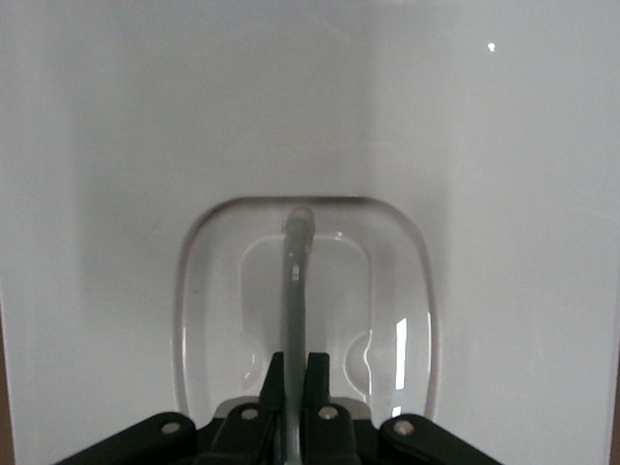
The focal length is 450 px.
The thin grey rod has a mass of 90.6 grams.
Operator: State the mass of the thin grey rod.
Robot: 90.6 grams
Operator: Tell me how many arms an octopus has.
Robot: Eight arms
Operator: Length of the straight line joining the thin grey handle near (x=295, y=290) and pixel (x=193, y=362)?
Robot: 0.056 metres
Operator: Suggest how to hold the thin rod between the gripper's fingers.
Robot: Firmly but gently, keeping it straight.
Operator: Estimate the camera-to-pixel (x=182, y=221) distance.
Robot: 0.179 metres
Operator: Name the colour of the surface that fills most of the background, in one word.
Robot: White
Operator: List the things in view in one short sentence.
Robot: A black gripper, a thin grey rod and a shiny, rounded-square shape on a white surface are in view.
